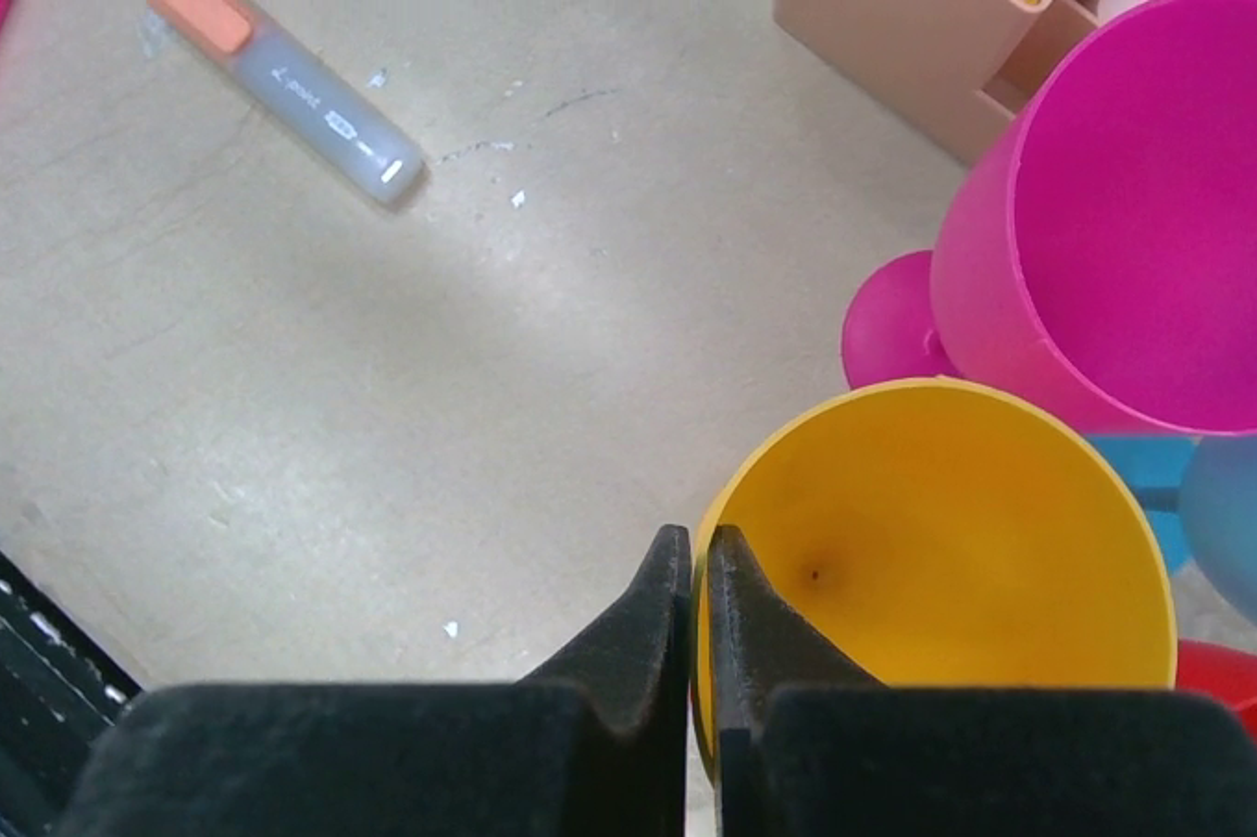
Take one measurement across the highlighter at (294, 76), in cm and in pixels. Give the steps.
Actual size ≈ 2.6 cm
Opposite edges: (267, 108), (313, 56)
Size in pixels = √((313 − 267)² + (108 − 56)²) = 69 px
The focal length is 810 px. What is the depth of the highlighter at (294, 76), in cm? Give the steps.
Distance = focal length × actual size ÷ size in pixels = 810 × 2.6 ÷ 69 = 30.5 cm
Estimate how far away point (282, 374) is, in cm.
30.2
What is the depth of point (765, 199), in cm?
31.0
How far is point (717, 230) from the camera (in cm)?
30.9
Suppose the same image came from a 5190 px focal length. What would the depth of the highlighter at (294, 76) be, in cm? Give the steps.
Distance = focal length × actual size ÷ size in pixels = 5190 × 2.6 ÷ 69 = 195.6 cm
